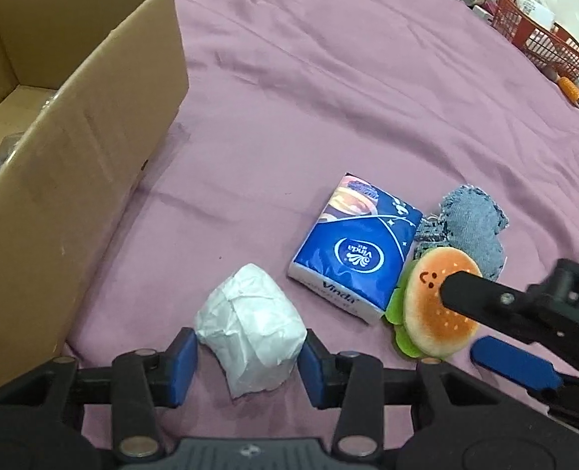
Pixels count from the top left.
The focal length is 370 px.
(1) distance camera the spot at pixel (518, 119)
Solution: That's 12.6 inches.
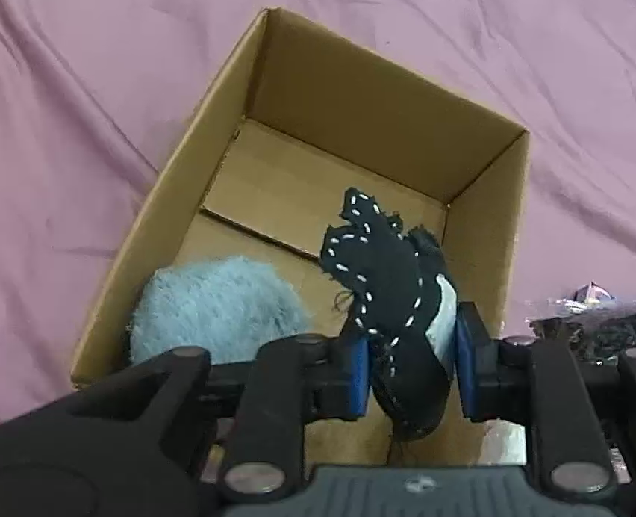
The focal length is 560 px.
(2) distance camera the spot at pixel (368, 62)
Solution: That's 10.1 inches.
